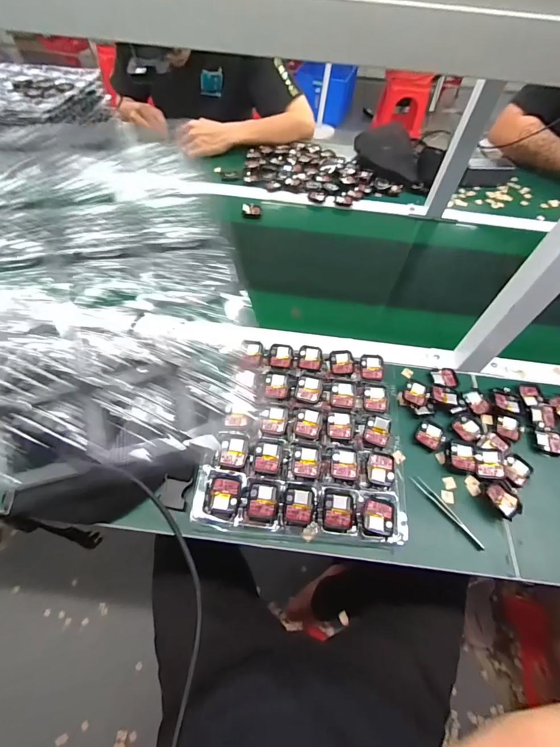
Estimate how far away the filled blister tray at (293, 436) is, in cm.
48.1
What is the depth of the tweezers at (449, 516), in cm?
45.1
